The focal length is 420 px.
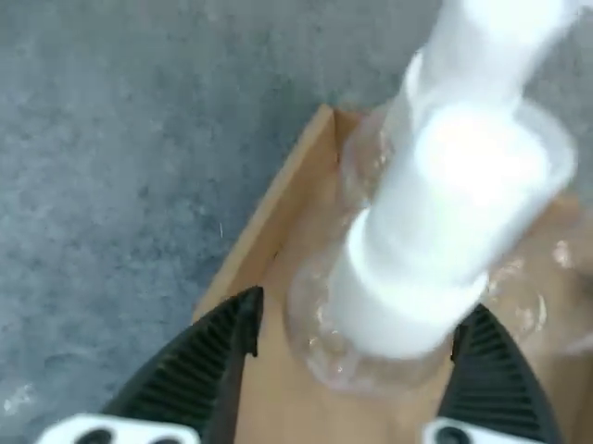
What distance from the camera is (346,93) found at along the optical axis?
0.717 feet

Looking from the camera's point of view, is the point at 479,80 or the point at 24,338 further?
the point at 24,338

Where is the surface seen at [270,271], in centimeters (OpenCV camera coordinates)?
(-1.7, 2.2, 18.8)

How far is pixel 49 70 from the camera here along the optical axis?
226mm

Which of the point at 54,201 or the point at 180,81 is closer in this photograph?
the point at 54,201

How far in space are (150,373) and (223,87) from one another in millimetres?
168

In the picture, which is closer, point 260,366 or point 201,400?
point 201,400

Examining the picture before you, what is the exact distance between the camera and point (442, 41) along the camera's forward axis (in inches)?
2.75

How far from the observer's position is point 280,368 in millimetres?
175

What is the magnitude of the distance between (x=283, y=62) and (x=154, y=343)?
0.508 feet

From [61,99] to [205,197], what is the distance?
97mm

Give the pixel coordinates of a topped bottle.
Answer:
[435,223]

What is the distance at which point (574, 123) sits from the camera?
8.27 inches

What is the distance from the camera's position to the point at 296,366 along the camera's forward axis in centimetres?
17.5

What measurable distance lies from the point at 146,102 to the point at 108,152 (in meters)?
0.033

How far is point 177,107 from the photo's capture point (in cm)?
21.7

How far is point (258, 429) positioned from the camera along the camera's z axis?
16.8cm

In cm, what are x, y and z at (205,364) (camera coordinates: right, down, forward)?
(-2.3, 3.2, 9.4)
